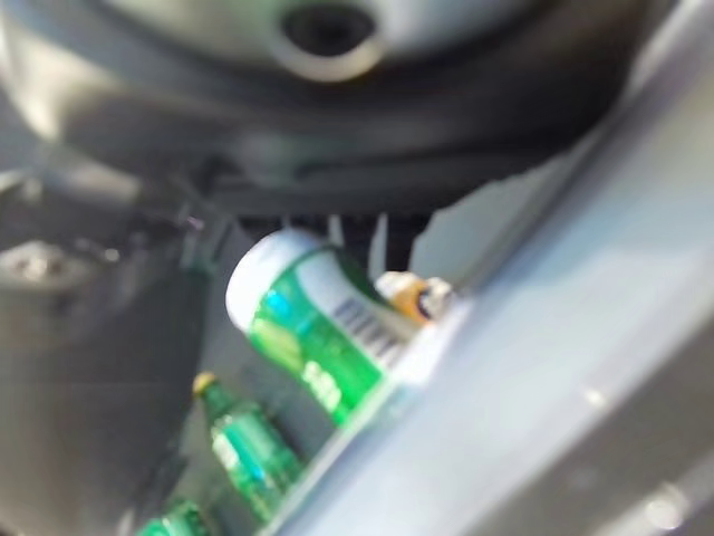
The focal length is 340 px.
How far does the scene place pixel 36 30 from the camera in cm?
4.0

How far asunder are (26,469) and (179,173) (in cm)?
6.5

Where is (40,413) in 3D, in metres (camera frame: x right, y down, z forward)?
(-0.059, 0.025, 0.063)

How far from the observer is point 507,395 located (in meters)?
0.053

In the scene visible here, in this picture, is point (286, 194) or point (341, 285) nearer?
point (286, 194)

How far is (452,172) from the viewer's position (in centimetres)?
6.3

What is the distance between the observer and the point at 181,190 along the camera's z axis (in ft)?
0.210

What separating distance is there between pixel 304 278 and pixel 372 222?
0.042 m

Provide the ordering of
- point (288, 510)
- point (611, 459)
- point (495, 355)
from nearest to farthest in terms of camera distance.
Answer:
point (611, 459) → point (495, 355) → point (288, 510)

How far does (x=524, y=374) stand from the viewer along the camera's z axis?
5.3cm

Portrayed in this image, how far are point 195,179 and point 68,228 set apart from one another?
0.086 ft

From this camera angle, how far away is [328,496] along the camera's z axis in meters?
0.080

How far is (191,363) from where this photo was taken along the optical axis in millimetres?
80

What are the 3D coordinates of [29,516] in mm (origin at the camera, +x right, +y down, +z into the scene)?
(-67, 49, 67)

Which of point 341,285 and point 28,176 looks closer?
point 28,176

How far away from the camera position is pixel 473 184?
0.068 m

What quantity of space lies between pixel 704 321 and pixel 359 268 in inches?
4.77

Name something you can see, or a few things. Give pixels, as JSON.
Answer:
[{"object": "green canister", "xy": [307, 335]}]
